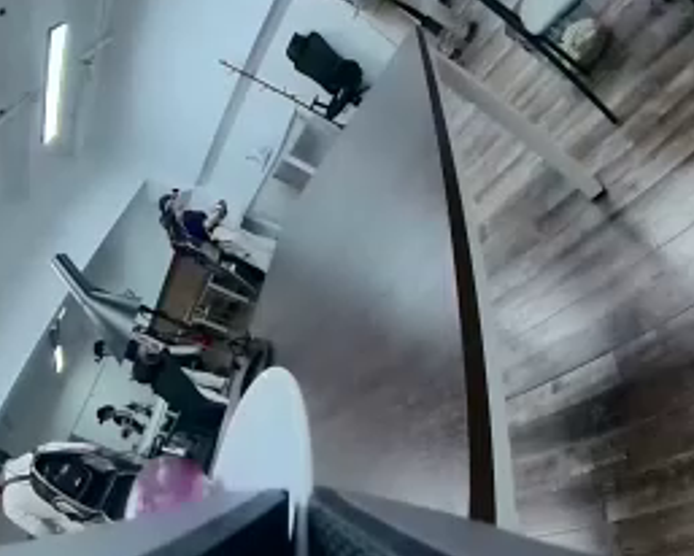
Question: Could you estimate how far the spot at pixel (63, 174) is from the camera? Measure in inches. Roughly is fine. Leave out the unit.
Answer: 178

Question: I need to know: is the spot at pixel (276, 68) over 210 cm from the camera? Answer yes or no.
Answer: Yes

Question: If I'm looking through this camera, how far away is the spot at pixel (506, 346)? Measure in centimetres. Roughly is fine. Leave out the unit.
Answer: 132

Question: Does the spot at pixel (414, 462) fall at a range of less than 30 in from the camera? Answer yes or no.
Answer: Yes

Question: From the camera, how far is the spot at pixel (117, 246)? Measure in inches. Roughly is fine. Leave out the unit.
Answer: 193

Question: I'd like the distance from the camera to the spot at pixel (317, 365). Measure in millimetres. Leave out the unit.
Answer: 578

